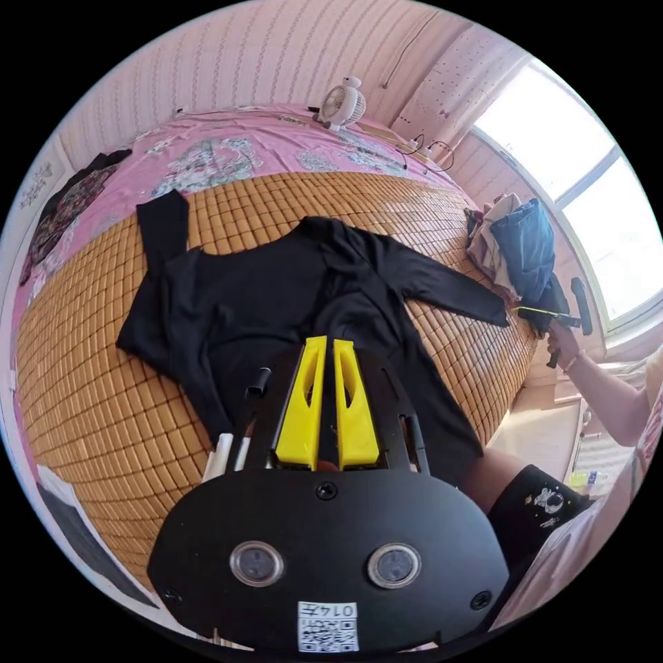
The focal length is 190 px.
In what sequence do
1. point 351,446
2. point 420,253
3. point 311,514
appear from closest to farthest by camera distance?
point 311,514 < point 351,446 < point 420,253

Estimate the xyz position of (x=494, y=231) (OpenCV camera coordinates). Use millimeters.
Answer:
(503, -336, 430)

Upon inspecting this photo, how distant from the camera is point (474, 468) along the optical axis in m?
0.305

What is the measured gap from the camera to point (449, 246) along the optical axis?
0.493 m

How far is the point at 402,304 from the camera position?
344mm

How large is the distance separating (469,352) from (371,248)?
32.9 cm

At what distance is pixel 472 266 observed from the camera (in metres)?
0.508

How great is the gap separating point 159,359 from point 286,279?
0.224 metres

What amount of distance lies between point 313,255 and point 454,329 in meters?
0.346

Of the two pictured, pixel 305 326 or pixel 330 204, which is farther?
pixel 330 204

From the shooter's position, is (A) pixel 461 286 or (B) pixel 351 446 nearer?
(B) pixel 351 446

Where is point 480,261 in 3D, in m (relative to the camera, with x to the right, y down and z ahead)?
(0.482, -0.255, 0.507)

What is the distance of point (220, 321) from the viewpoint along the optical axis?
24.9 cm

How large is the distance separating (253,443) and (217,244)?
1.157 feet

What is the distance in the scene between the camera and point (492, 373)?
1.357ft

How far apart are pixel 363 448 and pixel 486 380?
0.509 metres

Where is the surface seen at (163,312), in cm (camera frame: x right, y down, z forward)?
(-23.8, -3.7, 20.7)

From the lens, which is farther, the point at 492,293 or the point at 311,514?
the point at 492,293

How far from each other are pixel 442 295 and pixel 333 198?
35.0cm

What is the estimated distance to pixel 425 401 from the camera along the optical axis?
0.302 metres

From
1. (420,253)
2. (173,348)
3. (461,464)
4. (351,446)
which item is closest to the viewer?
(351,446)

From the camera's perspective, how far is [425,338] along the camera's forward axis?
364mm

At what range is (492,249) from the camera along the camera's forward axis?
46.6 cm
